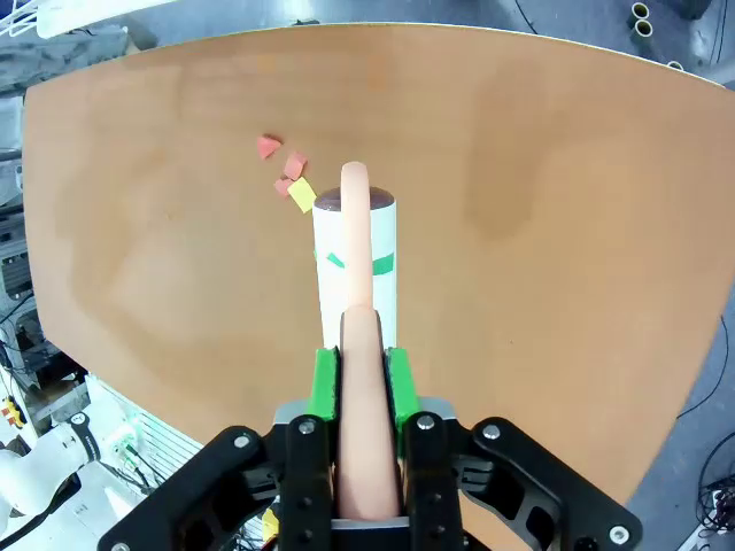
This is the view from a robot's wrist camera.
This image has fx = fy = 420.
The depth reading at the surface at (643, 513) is 109.3 cm.
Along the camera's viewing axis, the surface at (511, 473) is 9.6 cm out.
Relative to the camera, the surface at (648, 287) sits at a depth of 31.2 cm.
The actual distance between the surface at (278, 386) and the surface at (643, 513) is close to 143.2 cm.
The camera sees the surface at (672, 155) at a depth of 26.9 cm.
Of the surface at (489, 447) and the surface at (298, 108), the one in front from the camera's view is the surface at (489, 447).
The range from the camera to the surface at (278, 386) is 51.3 cm.
